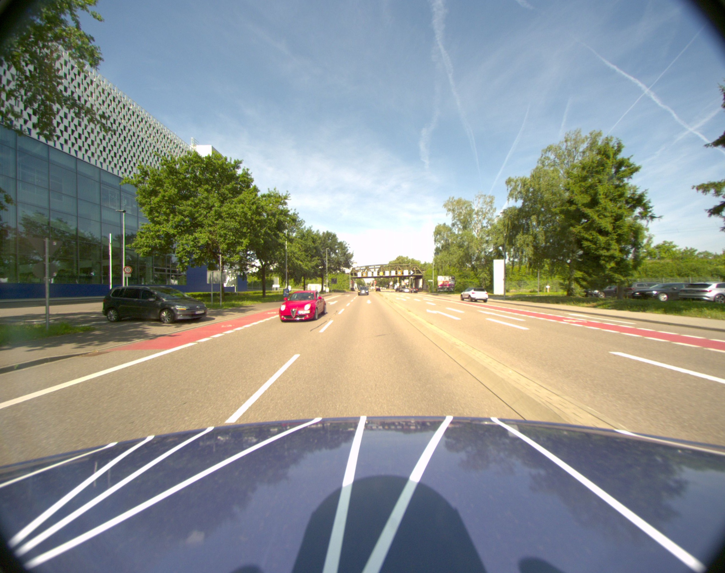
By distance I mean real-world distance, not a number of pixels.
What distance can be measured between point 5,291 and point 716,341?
160 ft

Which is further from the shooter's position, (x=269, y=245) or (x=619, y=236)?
(x=269, y=245)

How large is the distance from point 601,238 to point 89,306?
40317 mm

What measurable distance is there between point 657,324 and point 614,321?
150cm

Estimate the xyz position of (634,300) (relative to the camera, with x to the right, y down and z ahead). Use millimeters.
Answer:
(19927, 811, 18727)

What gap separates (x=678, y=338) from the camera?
8627 mm

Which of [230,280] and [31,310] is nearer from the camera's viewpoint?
[31,310]

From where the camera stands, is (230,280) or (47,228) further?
(47,228)

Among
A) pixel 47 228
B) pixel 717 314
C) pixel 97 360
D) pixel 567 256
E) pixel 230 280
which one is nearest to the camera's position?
pixel 97 360

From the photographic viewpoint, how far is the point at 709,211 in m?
11.9

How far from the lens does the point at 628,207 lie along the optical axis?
17321 mm

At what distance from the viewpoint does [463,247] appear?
47.0 metres

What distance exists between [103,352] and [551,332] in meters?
14.1

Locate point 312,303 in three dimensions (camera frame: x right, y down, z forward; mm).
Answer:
(-2462, 660, 12213)

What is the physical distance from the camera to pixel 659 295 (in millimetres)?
18737

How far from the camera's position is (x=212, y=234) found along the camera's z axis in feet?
77.6

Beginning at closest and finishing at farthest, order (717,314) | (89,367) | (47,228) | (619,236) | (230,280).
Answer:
(89,367) → (717,314) → (619,236) → (230,280) → (47,228)

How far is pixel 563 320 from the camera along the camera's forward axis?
1317 cm

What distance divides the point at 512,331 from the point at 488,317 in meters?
4.07

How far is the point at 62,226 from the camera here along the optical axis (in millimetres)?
44725

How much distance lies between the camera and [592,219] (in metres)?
17.7

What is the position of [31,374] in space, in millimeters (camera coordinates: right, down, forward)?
(-7168, 1823, 5486)

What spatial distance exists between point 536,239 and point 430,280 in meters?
37.5
